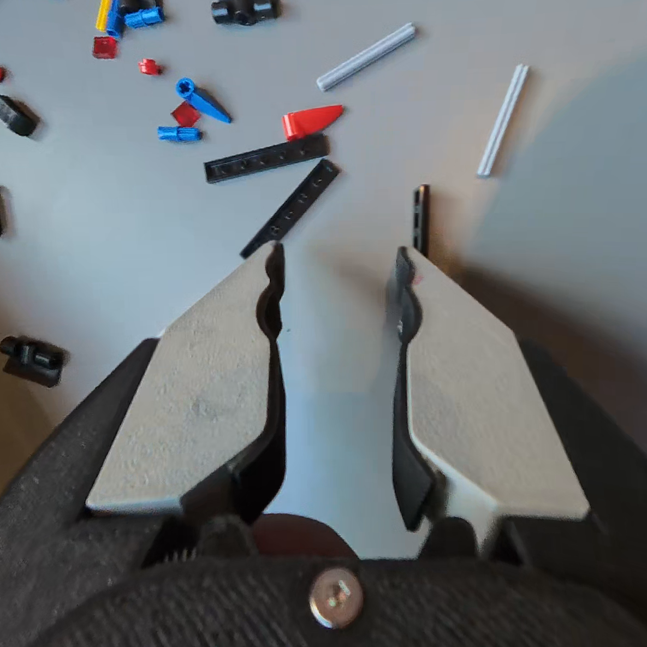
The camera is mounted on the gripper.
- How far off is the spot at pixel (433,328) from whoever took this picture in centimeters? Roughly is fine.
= 10
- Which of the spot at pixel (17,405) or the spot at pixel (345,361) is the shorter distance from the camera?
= spot at pixel (345,361)
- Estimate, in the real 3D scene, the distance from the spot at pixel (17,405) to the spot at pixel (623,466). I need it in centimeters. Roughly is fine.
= 21
